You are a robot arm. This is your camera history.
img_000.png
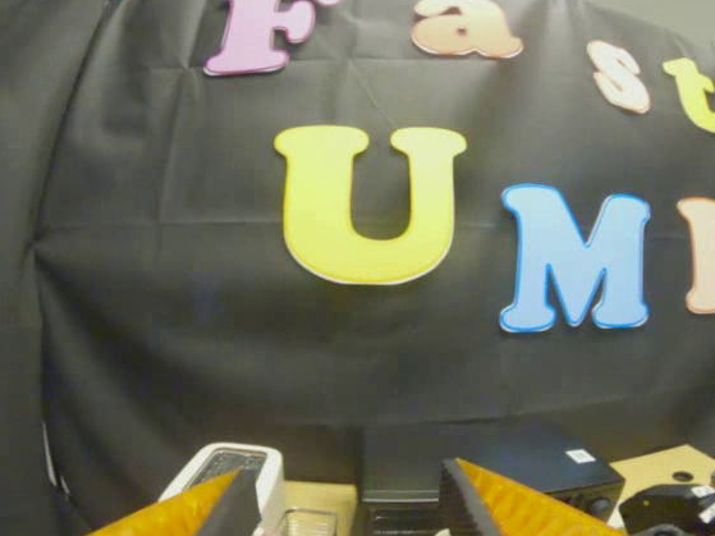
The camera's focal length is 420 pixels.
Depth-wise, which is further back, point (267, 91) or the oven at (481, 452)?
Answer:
point (267, 91)
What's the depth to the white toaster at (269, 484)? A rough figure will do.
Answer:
46 centimeters
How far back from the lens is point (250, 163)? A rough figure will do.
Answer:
73 centimeters
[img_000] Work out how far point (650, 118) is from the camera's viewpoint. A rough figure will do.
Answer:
75 centimeters
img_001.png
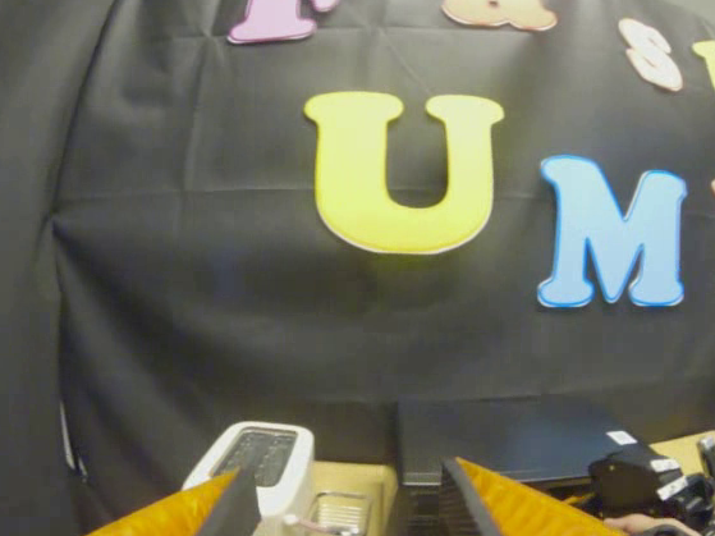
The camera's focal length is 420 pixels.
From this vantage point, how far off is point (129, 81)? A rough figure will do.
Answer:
65 centimeters
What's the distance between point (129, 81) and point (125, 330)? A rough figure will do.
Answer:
57 centimeters
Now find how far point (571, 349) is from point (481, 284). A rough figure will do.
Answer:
24 centimeters
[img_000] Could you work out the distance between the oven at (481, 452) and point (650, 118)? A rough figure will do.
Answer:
94 centimeters
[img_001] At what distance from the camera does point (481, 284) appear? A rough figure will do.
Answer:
69 centimeters
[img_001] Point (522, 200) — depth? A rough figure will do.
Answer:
69 centimeters
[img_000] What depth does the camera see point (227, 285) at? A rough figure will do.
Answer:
70 centimeters
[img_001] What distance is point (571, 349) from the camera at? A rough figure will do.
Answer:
68 centimeters
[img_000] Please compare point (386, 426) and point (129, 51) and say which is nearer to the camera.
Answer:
point (386, 426)
